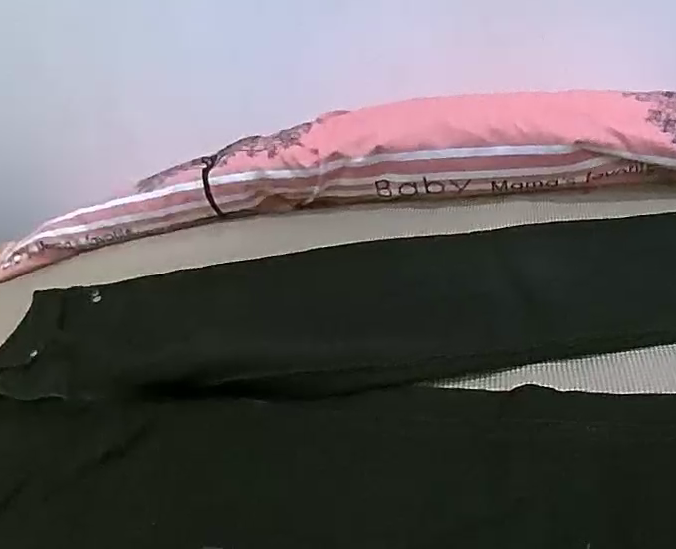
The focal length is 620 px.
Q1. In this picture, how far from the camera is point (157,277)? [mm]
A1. 612mm

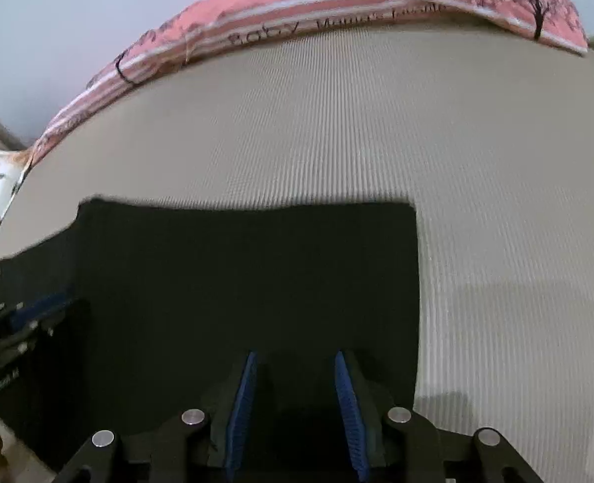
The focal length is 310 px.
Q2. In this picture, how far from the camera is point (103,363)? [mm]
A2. 157mm

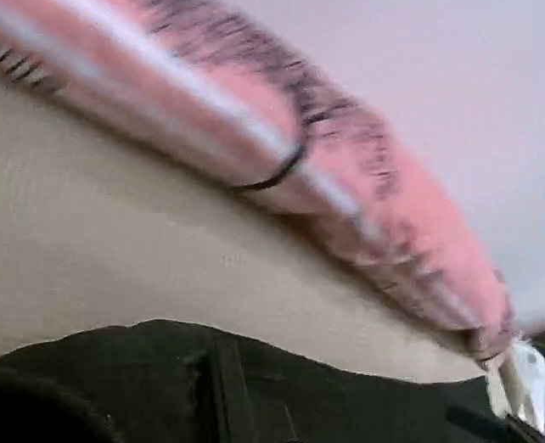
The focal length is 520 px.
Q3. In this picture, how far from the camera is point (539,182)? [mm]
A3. 741mm

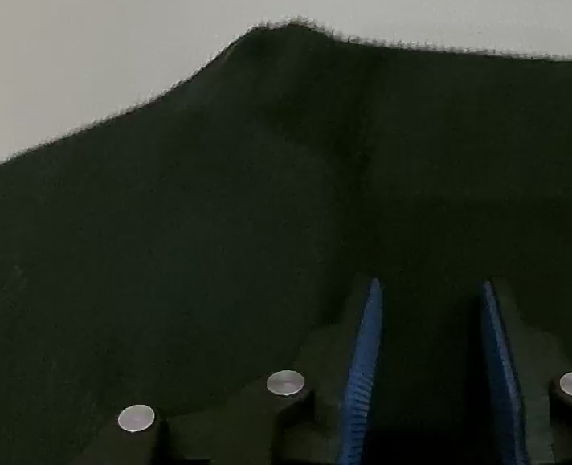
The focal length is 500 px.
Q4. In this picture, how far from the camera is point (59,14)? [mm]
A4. 232mm

